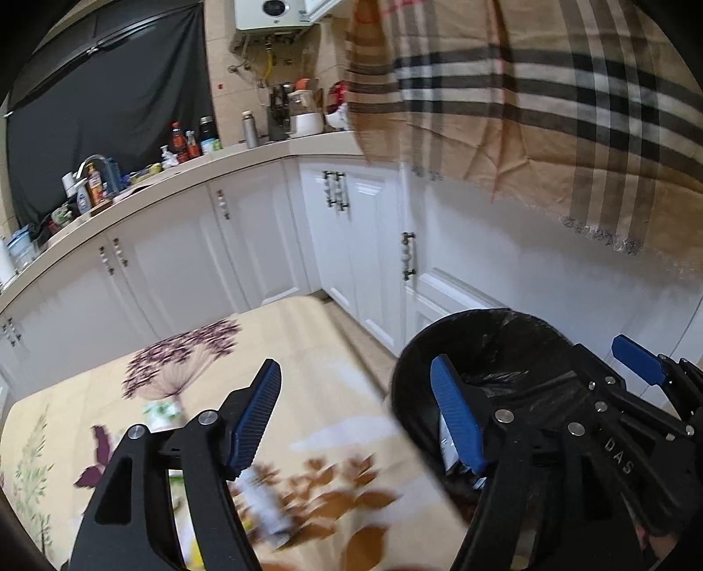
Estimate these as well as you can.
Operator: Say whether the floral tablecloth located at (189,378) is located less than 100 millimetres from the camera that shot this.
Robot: No.
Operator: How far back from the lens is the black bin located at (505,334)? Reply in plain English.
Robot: Along the camera's viewing axis, the black bin located at (505,334) is 36.3 centimetres out.
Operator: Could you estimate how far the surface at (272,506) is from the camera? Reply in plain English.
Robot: The depth of the surface at (272,506) is 11.6 centimetres.
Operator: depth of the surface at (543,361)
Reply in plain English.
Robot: From the lens, the surface at (543,361) is about 31.9 centimetres away.
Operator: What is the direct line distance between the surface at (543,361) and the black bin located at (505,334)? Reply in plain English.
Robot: As the crow flies, the surface at (543,361) to the black bin located at (505,334) is 7.6 centimetres.
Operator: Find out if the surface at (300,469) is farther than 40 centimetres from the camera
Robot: No.
